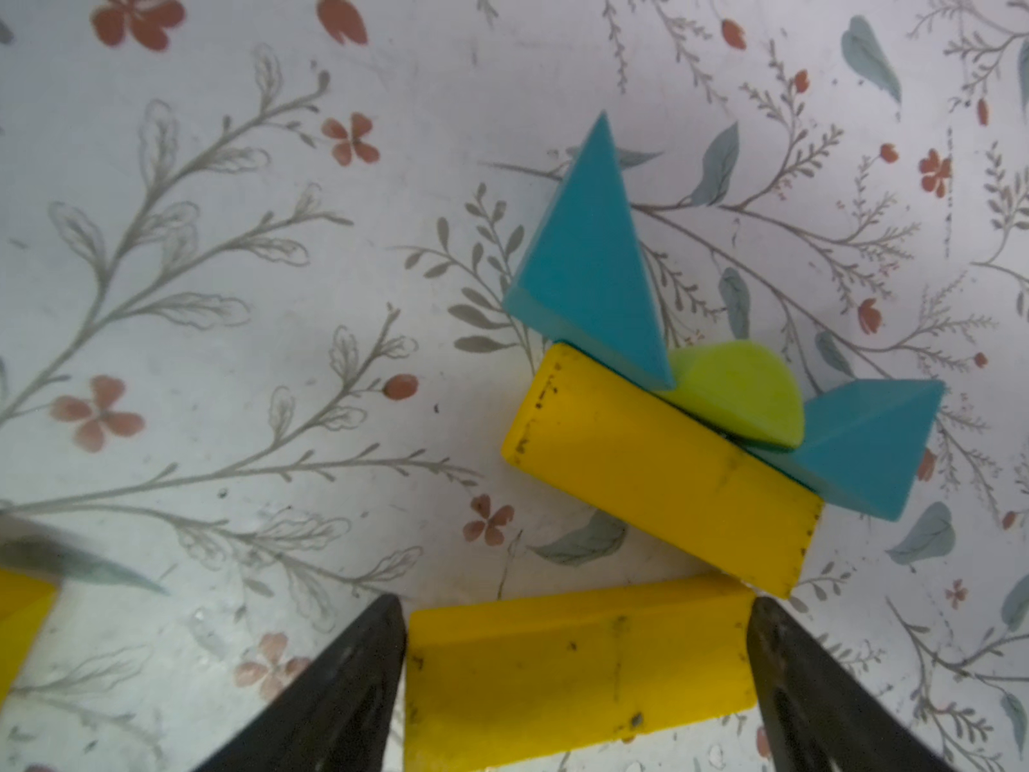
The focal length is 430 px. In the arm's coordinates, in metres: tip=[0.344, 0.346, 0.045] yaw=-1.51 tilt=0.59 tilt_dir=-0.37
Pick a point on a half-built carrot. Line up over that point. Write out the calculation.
Half-built carrot: at (659, 466)
Going straight down, the gripper lands at: (567, 606)
Error right in the image ≈ 0.024 m
Error up in the image ≈ 0.032 m
Image right, in the arm's axes = (cos(yaw), sin(yaw)) = (cos(-1.51), sin(-1.51)) = (0.061, -0.998)
Image up, in the arm's axes = (-sin(yaw), cos(yaw)) = (0.998, 0.061)
Move = error right * image right + error up * image up = 0.024 * (0.061, -0.998) + 0.032 * (0.998, 0.061) = (0.033, -0.022) m
Goal = tip + move = (0.344, 0.346) + (0.033, -0.022) = (0.377, 0.324) m
Distance to move = sqrt(0.033^2 + (-0.022)^2) = 0.040 m
Lined up already (within 0.02 m)? 0.040 >= 0.02, so no
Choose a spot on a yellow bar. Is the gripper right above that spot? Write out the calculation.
Yellow bar: at (576, 670)
Going straight down, the gripper lands at: (567, 606)
Error right in the image ≈ 0.002 m
Error up in the image ≈ -0.013 m
Image right, in the arm's axes = (cos(yaw), sin(yaw)) = (cos(-1.51), sin(-1.51)) = (0.061, -0.998)
Image up, in the arm's axes = (-sin(yaw), cos(yaw)) = (0.998, 0.061)
Move = error right * image right + error up * image up = 0.002 * (0.061, -0.998) + (-0.013) * (0.998, 0.061) = (-0.013, -0.003) m
Goal = tip + move = (0.344, 0.346) + (-0.013, -0.003) = (0.331, 0.343) m
Distance to move = sqrt((-0.013)^2 + (-0.003)^2) = 0.013 m
Lined up (within 0.02 m)? 0.013 < 0.02, so yes
